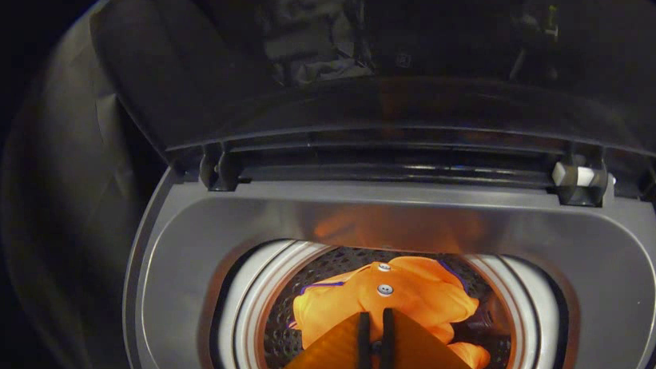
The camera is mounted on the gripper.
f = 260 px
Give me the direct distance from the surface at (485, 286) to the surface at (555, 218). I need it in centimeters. Roughly 9.1 centimeters in a straight line.
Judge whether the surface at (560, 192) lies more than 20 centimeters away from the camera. No.
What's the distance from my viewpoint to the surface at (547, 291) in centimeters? Maybe 11.6 centimeters.
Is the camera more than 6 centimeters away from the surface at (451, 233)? Yes.
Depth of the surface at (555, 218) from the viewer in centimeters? That's 9.3 centimeters.
